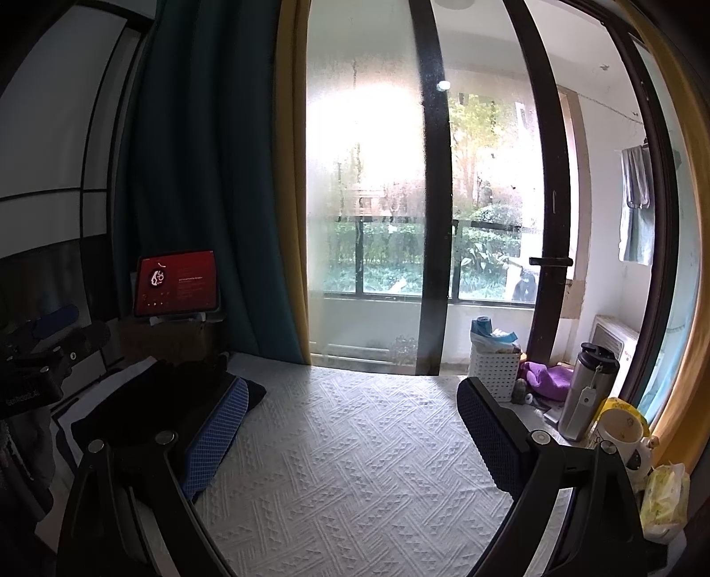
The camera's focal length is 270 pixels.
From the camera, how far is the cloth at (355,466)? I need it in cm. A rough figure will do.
36 cm
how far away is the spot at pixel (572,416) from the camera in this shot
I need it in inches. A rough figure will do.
13 in
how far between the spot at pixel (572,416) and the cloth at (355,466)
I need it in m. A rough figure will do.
0.37 m
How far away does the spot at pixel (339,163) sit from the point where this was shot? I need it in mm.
573 mm
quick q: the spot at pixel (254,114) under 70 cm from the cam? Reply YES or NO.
YES
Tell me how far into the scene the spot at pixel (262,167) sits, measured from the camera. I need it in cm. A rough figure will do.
46 cm
